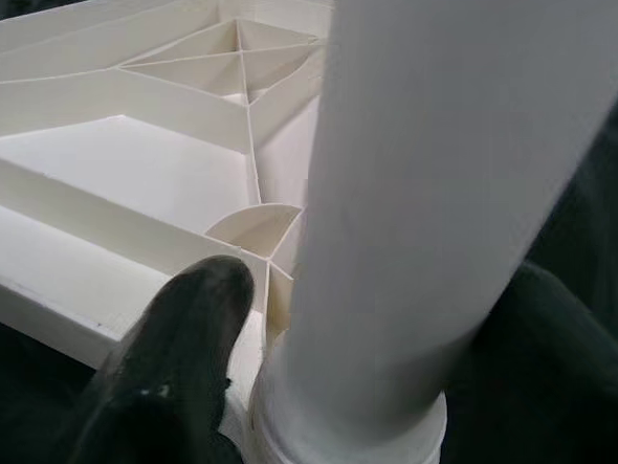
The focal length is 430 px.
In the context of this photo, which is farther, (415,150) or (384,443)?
(384,443)

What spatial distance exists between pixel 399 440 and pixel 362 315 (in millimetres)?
35

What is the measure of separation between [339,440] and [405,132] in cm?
5.9

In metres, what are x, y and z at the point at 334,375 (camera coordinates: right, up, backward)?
(0.004, -0.024, -0.071)

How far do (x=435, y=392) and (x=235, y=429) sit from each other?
42 millimetres

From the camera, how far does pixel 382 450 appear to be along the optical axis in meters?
0.08

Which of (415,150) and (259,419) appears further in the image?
(259,419)

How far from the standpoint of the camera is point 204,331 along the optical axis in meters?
0.07

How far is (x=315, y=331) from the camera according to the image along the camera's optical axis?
2.82 inches

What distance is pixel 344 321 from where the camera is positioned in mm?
64

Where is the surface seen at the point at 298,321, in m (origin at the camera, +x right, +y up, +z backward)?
(-0.002, -0.016, -0.078)

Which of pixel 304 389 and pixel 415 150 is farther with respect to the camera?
pixel 304 389

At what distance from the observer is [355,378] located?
0.228ft

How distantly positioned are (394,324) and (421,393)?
2.1 cm

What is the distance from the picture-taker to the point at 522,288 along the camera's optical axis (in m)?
0.07

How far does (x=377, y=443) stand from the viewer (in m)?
0.08

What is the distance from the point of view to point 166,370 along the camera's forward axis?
0.06 m

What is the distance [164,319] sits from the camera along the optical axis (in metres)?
0.07

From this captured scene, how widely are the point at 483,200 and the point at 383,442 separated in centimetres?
5.3

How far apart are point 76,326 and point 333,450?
0.08 m

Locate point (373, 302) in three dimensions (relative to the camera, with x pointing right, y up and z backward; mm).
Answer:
(9, -10, -60)
